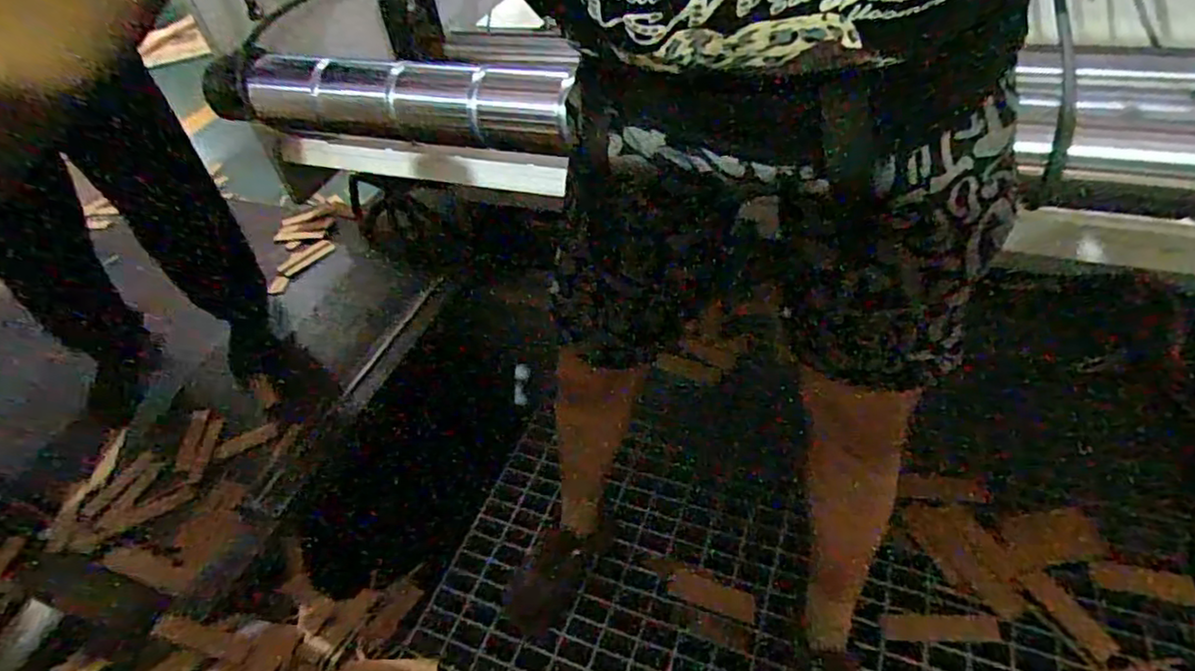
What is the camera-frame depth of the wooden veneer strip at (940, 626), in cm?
94.7
